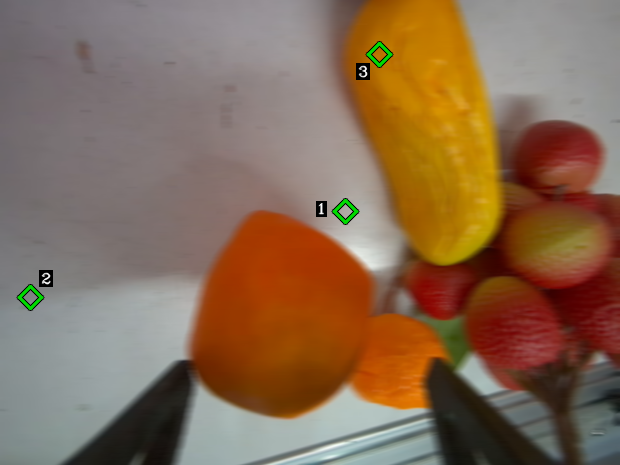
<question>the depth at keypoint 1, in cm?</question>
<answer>approximately 15.0 cm</answer>
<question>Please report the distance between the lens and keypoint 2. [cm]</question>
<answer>approximately 12.1 cm</answer>
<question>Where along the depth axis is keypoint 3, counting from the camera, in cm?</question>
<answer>approximately 10.7 cm</answer>
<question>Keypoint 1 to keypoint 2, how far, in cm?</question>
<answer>approximately 16.0 cm</answer>
